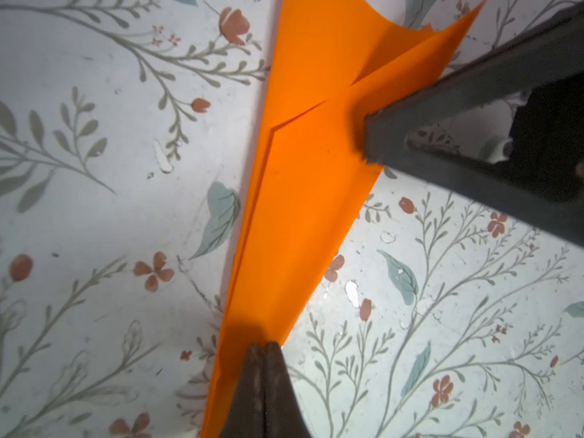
[request] Of point (472, 227) and point (359, 233), which lies nearer to the camera?
[reply] It's point (359, 233).
[request] Of point (317, 251) and point (451, 390), which lies nearer to the camera?
[reply] It's point (317, 251).
[request] Of point (503, 416) and point (360, 173), which lies nearer to the camera?
[reply] It's point (360, 173).
[request] Point (414, 148) — depth? Report lengths in centimetres. Roughly is fine.
[reply] Its depth is about 10cm.
[request] Roughly how far is point (451, 390) from point (359, 233) in the actual scene? Report lengths in centimetres. Roughly is fine.
[reply] My estimate is 10cm.
[request] How much distance lies between point (472, 227) and point (360, 173), point to point? Report lengths in centimetres. Roughly is fine.
[reply] It's about 8cm.
